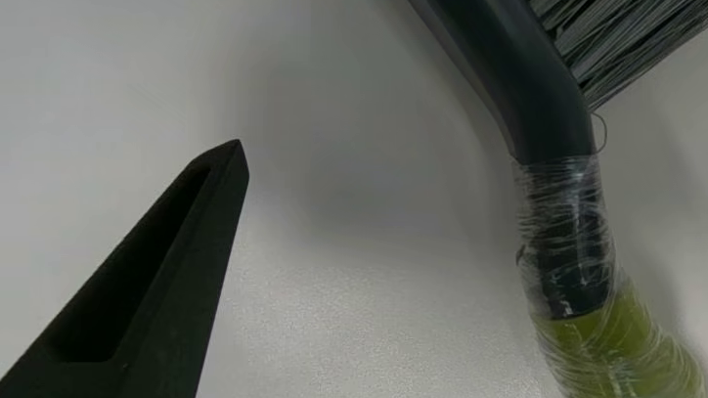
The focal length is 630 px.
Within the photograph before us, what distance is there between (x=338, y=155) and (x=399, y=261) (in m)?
0.03

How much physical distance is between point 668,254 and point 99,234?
13.5 cm

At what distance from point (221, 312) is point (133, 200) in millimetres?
33

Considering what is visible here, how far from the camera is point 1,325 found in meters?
0.16

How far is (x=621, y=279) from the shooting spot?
0.392 ft

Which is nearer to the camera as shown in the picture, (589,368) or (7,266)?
(589,368)

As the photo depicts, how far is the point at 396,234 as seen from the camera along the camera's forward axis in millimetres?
150

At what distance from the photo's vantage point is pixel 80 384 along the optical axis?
7.4 centimetres

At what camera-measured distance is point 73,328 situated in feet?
0.27

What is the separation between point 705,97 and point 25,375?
0.459 ft

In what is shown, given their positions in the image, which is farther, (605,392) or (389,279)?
(389,279)

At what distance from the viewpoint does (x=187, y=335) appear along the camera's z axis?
3.68 inches

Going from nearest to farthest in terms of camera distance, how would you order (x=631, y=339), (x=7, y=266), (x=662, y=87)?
(x=631, y=339)
(x=662, y=87)
(x=7, y=266)

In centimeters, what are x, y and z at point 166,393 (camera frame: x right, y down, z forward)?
(-2.4, 2.5, 8.6)

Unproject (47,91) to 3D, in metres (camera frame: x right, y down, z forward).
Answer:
(-0.070, -0.025, 0.156)

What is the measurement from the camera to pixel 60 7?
154mm

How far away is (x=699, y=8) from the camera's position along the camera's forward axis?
0.11 metres

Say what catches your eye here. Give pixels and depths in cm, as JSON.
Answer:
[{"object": "brush", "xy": [534, 112], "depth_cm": 11.1}]
